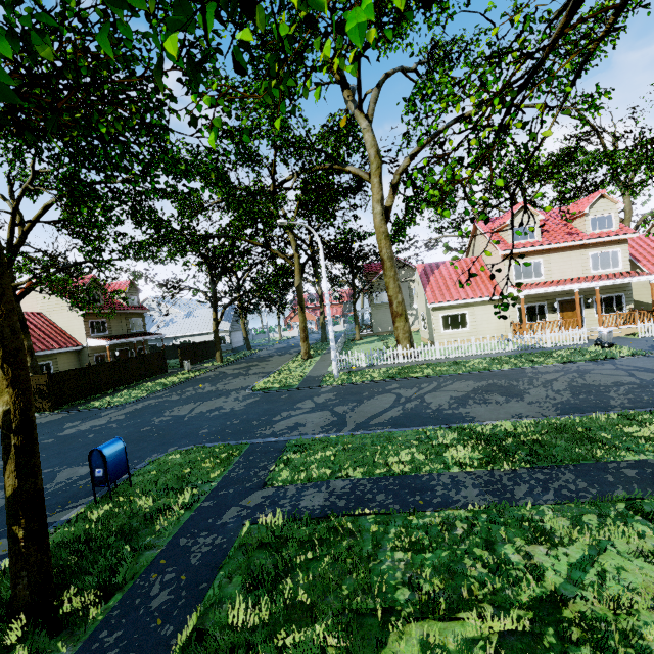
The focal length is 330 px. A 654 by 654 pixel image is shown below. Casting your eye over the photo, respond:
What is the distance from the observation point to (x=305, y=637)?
11.5 feet

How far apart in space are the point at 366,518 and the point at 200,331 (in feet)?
143

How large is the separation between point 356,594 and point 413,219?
2837 centimetres

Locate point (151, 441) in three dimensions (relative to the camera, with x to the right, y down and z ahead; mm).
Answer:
(-6100, 4002, 11383)

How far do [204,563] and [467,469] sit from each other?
5.12 m

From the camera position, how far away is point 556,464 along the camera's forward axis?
660 centimetres

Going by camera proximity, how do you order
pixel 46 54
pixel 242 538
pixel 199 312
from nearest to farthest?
pixel 46 54 → pixel 242 538 → pixel 199 312

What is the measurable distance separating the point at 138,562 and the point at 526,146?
8.14m

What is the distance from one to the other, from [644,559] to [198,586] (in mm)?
5803

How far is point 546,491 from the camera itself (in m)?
5.76

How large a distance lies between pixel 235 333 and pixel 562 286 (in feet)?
129

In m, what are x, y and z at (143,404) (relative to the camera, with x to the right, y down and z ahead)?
(-10.07, 4.24, 17.95)

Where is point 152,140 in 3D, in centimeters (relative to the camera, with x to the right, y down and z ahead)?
(-226, -242, 425)

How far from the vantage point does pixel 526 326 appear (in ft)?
75.0

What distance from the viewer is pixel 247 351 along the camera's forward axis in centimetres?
4284

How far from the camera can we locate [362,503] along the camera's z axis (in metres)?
6.05

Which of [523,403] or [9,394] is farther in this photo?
[523,403]

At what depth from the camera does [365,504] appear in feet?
19.7

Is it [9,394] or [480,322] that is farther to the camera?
[480,322]

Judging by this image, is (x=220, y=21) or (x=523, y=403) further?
(x=523, y=403)

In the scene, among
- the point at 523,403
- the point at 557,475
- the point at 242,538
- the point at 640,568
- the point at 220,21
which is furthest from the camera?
the point at 523,403

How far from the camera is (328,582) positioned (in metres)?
4.34

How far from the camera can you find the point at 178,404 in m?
16.9
